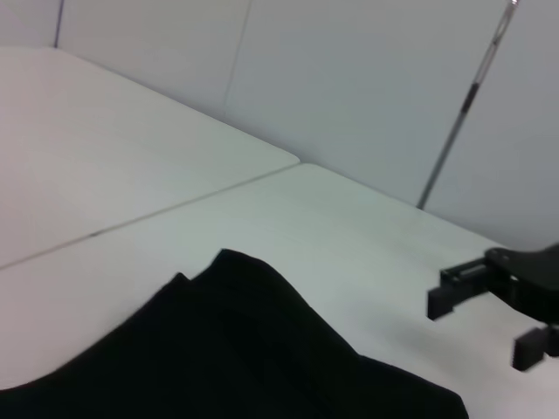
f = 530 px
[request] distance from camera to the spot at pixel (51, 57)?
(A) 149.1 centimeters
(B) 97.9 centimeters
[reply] (B) 97.9 centimeters
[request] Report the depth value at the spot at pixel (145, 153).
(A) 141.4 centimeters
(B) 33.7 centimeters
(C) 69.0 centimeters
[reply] (C) 69.0 centimeters
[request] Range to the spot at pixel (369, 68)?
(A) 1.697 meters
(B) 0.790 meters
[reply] (B) 0.790 meters
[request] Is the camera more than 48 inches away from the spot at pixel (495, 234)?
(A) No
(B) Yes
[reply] (A) No
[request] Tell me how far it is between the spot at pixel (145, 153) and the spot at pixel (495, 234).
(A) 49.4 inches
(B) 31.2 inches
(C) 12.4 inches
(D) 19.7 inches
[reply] (D) 19.7 inches
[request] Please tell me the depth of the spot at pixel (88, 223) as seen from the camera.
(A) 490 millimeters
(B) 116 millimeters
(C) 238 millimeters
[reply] (A) 490 millimeters
